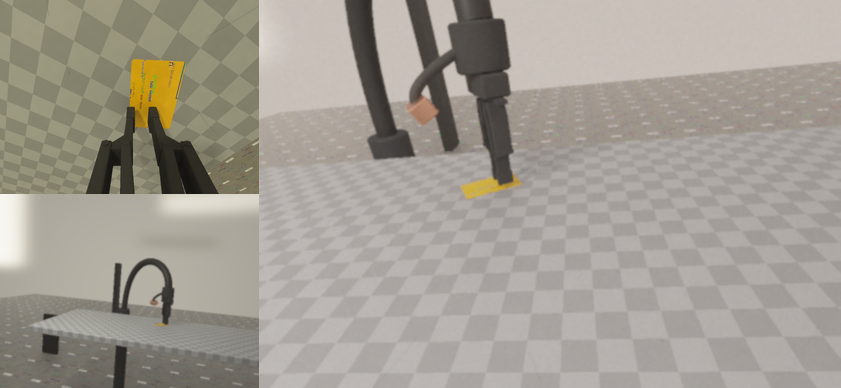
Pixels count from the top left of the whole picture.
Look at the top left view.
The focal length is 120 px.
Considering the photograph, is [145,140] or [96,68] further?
[145,140]

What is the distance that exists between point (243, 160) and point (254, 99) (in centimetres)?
147.9

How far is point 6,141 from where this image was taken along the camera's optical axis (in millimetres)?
180

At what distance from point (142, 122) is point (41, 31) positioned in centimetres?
14.0

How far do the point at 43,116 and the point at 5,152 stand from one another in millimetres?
116

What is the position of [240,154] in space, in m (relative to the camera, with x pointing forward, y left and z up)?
(1.071, -1.032, -0.538)

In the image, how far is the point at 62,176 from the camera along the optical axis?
0.22 m

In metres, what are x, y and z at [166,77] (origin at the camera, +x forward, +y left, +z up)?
(0.124, -0.039, 0.021)

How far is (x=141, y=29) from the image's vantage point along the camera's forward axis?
4.20 inches

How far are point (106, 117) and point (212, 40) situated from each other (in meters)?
0.14

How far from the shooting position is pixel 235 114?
0.14 meters

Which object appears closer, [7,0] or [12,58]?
[7,0]

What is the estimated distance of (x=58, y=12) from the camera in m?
0.10

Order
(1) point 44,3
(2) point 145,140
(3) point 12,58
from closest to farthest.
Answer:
(1) point 44,3 < (3) point 12,58 < (2) point 145,140

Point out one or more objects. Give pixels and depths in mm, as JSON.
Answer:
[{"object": "card", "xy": [155, 88], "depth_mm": 131}]

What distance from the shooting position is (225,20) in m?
0.10

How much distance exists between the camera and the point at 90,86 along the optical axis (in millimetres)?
133

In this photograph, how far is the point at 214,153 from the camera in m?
0.17
